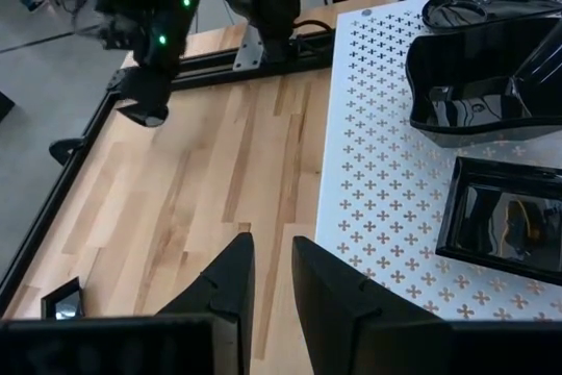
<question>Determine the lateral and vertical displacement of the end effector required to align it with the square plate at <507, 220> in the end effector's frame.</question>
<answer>Move the gripper 13.1 centimetres to the right and 2.1 centimetres down.</answer>
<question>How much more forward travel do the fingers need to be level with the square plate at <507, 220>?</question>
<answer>Around 6.7 centimetres to go.</answer>
